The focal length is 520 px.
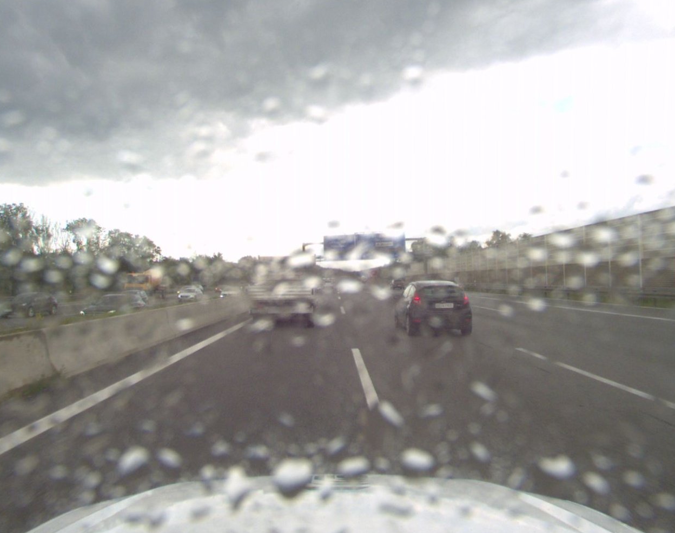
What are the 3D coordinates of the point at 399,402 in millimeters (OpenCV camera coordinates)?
(738, 1666, 6476)

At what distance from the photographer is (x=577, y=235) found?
4598 cm

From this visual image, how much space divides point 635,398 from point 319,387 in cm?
404

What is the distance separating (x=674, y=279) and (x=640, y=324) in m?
19.4

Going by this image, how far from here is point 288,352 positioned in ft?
36.6

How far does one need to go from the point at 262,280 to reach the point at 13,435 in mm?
10922

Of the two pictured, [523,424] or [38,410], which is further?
[38,410]

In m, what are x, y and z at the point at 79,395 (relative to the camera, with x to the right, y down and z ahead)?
(-3.44, 1.70, 6.80)

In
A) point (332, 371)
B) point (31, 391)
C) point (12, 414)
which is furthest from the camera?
point (332, 371)

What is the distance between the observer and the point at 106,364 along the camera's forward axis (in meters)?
9.68

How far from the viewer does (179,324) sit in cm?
1494

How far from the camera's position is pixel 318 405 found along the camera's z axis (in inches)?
249

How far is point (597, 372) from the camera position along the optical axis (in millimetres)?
8546

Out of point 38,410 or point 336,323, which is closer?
point 38,410

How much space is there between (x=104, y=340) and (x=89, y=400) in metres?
3.69

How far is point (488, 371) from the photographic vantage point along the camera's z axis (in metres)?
8.66

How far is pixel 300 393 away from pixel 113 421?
2404 mm

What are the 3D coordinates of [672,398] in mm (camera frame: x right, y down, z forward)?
(4095, 1610, 6598)

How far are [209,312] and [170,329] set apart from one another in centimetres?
471

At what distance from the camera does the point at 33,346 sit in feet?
25.3

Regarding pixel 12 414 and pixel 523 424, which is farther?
pixel 12 414

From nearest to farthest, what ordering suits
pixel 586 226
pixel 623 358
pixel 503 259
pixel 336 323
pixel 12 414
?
pixel 12 414
pixel 623 358
pixel 336 323
pixel 586 226
pixel 503 259

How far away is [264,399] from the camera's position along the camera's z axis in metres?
6.77
